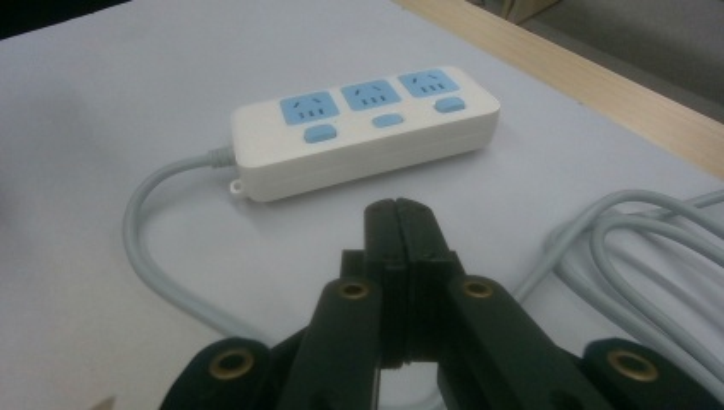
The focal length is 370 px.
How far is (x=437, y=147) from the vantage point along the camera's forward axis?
0.235m

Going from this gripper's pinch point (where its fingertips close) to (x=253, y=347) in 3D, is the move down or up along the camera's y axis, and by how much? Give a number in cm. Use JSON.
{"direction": "down", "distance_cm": 1.7}

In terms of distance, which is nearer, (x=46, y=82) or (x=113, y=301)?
(x=113, y=301)

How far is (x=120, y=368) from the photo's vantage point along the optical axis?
0.180 meters

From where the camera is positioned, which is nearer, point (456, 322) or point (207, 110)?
point (456, 322)

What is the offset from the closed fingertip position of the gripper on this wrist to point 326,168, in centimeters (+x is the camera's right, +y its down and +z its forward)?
(-2.9, -2.8, 10.6)

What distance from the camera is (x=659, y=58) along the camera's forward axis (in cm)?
142.7

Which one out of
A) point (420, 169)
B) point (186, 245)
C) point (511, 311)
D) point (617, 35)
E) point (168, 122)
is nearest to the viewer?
point (511, 311)

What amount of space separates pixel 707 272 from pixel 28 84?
0.502 metres

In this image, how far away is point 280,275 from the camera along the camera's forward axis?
20.8cm

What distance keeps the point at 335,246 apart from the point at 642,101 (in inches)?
11.59

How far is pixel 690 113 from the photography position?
0.306 m

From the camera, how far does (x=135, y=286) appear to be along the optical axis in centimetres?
20.5

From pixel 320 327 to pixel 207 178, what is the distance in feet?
0.703

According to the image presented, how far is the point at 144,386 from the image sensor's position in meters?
0.175

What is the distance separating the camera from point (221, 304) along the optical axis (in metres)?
0.198

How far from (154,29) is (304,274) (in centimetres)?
30.7

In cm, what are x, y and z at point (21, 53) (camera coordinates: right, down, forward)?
(-30.6, -13.6, 33.2)

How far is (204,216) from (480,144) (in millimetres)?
183

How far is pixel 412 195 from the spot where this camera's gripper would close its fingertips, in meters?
0.131

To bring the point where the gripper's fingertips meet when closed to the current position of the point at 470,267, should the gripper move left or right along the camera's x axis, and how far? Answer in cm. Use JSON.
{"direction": "right", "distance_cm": 5.3}

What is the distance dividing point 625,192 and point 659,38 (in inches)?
65.54

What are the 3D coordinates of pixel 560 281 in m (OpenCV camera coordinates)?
(0.111, 0.042, 0.205)

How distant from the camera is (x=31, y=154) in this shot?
0.262m

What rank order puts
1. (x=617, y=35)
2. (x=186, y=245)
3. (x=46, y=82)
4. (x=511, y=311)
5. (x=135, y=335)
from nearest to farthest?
(x=511, y=311) → (x=135, y=335) → (x=186, y=245) → (x=46, y=82) → (x=617, y=35)

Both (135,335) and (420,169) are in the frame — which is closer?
(135,335)

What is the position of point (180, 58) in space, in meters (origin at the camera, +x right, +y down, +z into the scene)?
(-0.162, -0.130, 0.329)
